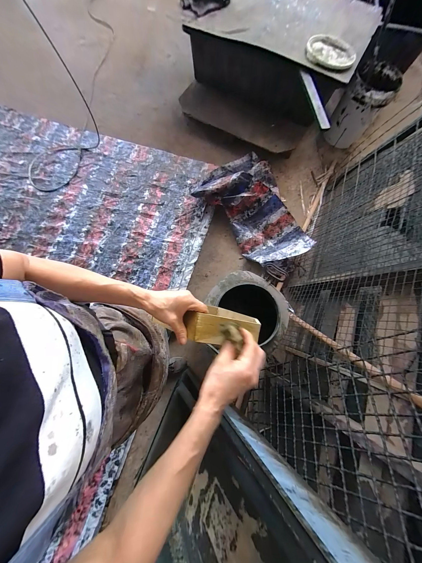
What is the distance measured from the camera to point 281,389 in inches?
33.87

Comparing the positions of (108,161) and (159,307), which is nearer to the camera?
(159,307)

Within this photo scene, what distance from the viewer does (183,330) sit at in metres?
0.343

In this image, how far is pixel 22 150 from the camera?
4.674ft

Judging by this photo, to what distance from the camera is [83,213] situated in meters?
1.321

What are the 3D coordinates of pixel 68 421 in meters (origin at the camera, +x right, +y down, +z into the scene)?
(-0.126, 0.124, 0.173)

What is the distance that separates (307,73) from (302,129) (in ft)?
1.302

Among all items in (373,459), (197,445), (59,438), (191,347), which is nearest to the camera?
(59,438)

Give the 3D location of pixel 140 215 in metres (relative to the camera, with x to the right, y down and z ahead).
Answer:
(-0.482, -0.453, 1.334)

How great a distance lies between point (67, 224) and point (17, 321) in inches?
56.20

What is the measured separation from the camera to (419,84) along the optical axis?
145.8cm

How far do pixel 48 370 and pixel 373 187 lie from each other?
1.380 metres

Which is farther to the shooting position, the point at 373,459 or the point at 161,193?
the point at 161,193

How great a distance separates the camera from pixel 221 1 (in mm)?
1103

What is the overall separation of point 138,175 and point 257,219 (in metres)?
0.909

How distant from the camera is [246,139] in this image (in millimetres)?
1341

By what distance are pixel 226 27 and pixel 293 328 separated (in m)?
1.730

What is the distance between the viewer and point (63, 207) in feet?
4.360

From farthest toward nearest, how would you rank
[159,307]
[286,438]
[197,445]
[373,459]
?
1. [286,438]
2. [373,459]
3. [159,307]
4. [197,445]

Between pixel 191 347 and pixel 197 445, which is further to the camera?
pixel 191 347

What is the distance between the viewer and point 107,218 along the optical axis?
1.318 metres

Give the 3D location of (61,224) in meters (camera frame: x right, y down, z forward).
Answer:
(-0.990, -0.376, 1.294)

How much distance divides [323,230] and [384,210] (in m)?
0.285
